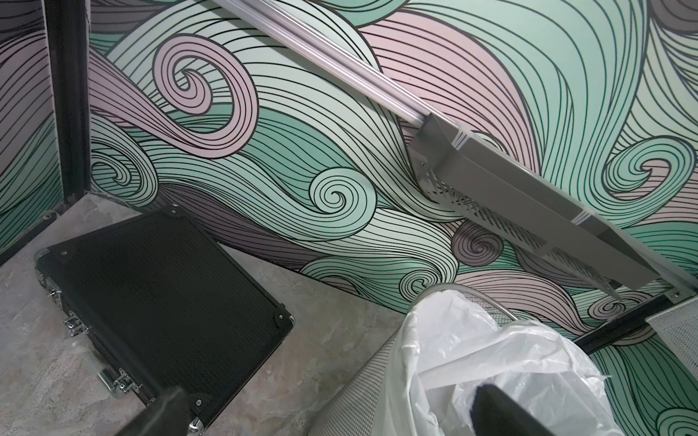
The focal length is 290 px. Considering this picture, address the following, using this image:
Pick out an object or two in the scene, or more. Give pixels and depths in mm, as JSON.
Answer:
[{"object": "black case", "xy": [163, 297], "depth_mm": 383}]

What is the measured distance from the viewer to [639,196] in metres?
0.56

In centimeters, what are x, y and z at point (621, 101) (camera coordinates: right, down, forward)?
(40.7, -16.3, 47.2)

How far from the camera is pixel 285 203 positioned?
0.56 m

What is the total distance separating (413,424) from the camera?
0.20 meters

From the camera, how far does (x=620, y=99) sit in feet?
1.54

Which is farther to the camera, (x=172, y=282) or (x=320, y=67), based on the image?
(x=320, y=67)

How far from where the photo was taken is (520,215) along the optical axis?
386 millimetres

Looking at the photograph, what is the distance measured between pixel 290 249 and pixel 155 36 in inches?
16.06

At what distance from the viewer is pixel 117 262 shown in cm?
38.2

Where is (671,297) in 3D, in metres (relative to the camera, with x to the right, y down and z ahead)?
(0.709, 0.165, 0.683)

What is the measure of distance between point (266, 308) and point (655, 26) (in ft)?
2.14

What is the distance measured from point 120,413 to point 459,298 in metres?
0.43

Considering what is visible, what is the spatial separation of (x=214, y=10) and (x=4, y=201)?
401mm

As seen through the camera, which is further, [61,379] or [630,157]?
[630,157]

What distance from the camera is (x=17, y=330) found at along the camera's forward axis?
0.33 m

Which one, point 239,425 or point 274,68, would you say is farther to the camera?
point 274,68

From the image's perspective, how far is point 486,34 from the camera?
419 millimetres
